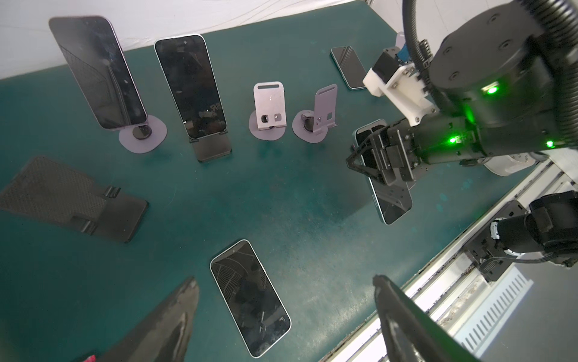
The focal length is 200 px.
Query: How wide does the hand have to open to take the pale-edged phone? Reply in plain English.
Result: The width across the pale-edged phone works out to 7.3 centimeters.
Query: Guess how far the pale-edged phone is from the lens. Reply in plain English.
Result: Measured from the camera, the pale-edged phone is 32.0 centimeters away.
